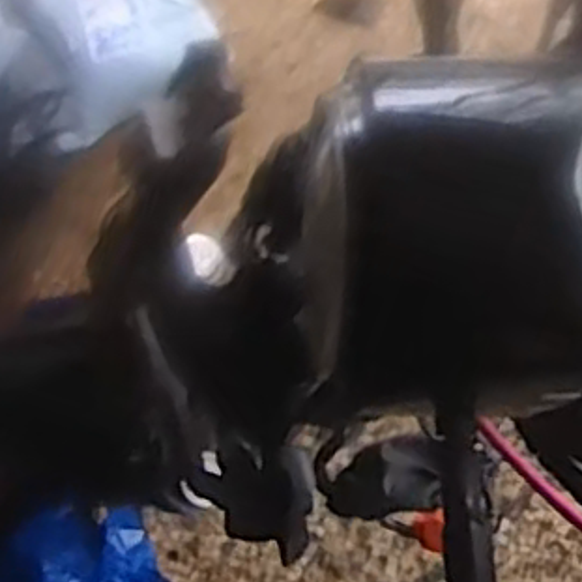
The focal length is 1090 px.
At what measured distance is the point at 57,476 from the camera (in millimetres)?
1391

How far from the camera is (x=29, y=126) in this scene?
144.8cm

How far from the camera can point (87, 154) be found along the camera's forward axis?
1.527 meters

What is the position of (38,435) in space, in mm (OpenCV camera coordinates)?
(-326, 186, 1393)

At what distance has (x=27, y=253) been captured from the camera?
1.596 meters

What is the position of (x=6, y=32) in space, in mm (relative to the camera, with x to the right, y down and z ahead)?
(-368, -333, 1422)

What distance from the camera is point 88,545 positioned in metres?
1.377

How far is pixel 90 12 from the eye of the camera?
160.6 cm

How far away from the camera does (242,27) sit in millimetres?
1731

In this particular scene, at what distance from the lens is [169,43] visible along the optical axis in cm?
159.9

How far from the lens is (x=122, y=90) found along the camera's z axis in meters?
1.537
